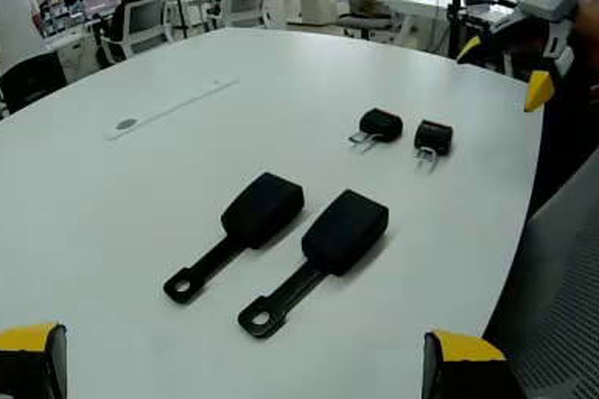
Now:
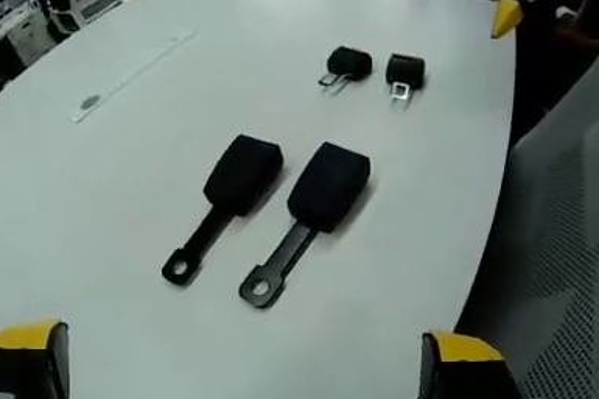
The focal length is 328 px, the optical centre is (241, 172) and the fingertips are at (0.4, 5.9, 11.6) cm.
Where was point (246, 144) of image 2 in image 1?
[270, 181]
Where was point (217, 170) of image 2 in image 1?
[236, 202]
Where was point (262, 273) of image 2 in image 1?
[265, 304]
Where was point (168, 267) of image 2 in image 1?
[171, 283]
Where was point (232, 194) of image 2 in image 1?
[248, 226]
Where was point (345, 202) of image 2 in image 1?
[358, 250]
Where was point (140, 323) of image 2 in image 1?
[131, 334]
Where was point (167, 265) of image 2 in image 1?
[170, 282]
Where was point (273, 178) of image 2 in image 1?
[291, 217]
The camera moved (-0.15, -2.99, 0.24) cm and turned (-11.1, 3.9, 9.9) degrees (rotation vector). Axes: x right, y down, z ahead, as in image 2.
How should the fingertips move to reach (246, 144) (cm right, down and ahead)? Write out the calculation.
Same point in image 1: (270, 181)
Lens distortion: small
Corrected for the turn = (270, 181) rotated by (11.1, -3.9, -9.9) degrees = (243, 114)
Shift in y = 114 - 144 = -30 px
Pixels from centre = 114 - 172 = -58 px
Depth = (focal length × move down - pixels from centre × move ahead) / shift = (328 × (-2.99) - (-58) × 0.24) / (-30) = (-980.72 - (-13.92)) / (-30) = -966.8 / (-30) = 32.2 cm
Right of the camera = (x - centre x) × depth / focal length = (246 - 241) × 32.2 / 328 = 0.5 cm
Down from the camera = (y - centre y) × depth / focal length = (144 - 172) × 32.2 / 328 = -2.7 cm
From the fingertips = (right, down, depth) - fingertips = (0.5, -2.7, 32.2) - (0.4, 5.9, 11.6) = (0.1, -8.6, 20.6) cm
Between the fingers? no
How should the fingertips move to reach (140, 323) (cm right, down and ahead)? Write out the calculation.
Same point in image 1: (131, 334)
Lens distortion: noticeable, but triangulation still works here
Corrected for the turn = (131, 334) rotated by (11.1, -3.9, -9.9) degrees = (138, 281)
Shift in y = 281 - 323 = -42 px
Pixels from centre = 281 - 172 = 109 px
Depth = (focal length × move down - pixels from centre × move ahead) / shift = (328 × (-2.99) - 109 × 0.24) / (-42) = (-980.72 - 26.16) / (-42) = -1006.88 / (-42) = 24.0 cm
Right of the camera ≈ -8.2 cm
Down from the camera ≈ 12.4 cm
From the fingertips = (right, down, depth) - fingertips = (-8.2, 12.4, 24.0) - (0.4, 5.9, 11.6) = (-8.6, 6.5, 12.4) cm
Between the fingers? no
